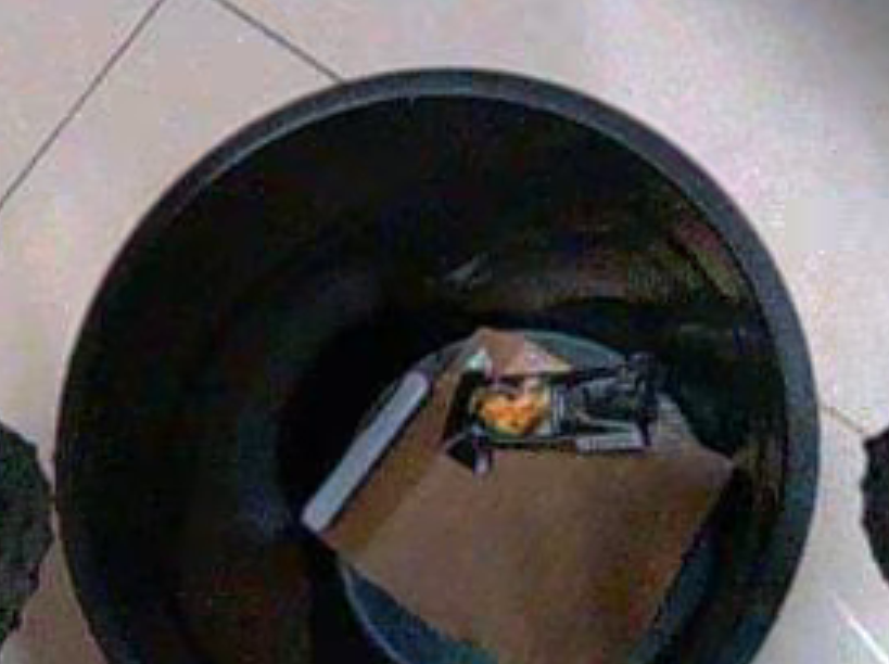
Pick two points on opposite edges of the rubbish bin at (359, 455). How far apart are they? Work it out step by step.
True span: about 24.4 cm
Edge pixels: (60, 455), (815, 455)
Span in pixels = 815 - 60 = 755 px
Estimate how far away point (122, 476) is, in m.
0.48
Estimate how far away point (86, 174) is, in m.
0.75
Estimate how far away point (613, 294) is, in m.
0.58
